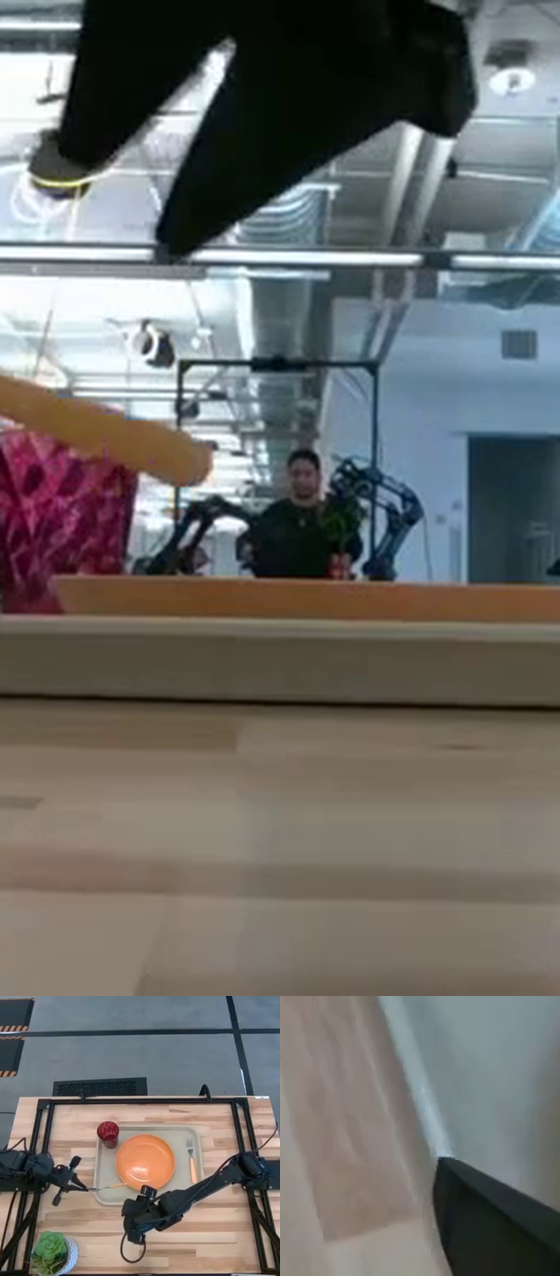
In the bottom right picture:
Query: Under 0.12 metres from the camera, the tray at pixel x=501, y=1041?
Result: No
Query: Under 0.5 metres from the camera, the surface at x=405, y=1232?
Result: Yes
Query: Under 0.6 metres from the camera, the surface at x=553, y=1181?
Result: Yes
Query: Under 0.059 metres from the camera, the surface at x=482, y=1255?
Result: No
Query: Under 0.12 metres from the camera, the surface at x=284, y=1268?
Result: No
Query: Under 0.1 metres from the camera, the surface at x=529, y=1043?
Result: No
